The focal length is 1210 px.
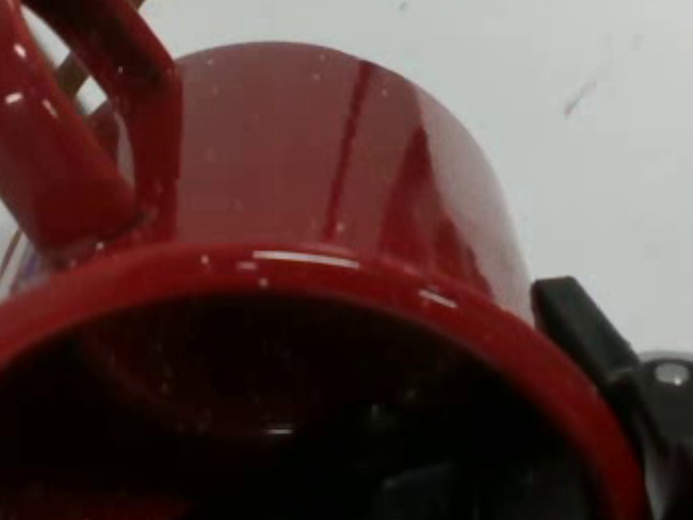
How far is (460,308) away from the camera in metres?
0.13

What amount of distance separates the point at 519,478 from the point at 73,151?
0.06 m

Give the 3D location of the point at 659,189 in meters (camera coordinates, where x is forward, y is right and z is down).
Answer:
(0.479, 0.123, -0.028)

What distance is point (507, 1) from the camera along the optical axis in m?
0.55

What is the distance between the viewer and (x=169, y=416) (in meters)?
0.21

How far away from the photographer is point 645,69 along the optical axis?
511mm

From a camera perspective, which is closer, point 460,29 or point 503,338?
point 503,338

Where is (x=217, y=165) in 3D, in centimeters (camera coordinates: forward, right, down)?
(14.7, -1.6, -1.1)

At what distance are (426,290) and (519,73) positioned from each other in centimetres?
41.3

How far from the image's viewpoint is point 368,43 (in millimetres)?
557

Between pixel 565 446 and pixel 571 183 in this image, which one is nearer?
pixel 565 446

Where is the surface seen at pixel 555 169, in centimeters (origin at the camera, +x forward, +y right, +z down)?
(49.5, 8.5, -3.7)

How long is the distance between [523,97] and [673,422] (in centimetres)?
39.4

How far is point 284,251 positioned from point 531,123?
15.70 inches

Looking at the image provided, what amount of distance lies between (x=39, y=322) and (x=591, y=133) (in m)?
0.40

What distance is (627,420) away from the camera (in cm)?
14.9

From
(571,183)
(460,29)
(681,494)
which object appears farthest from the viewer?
(460,29)

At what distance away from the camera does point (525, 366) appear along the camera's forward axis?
13.2 centimetres

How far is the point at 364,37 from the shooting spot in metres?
0.56

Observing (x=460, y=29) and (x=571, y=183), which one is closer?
(x=571, y=183)

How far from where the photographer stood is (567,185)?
0.49 meters

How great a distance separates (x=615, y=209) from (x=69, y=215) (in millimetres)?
372

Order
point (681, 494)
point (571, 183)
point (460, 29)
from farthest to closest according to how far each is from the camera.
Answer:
point (460, 29)
point (571, 183)
point (681, 494)
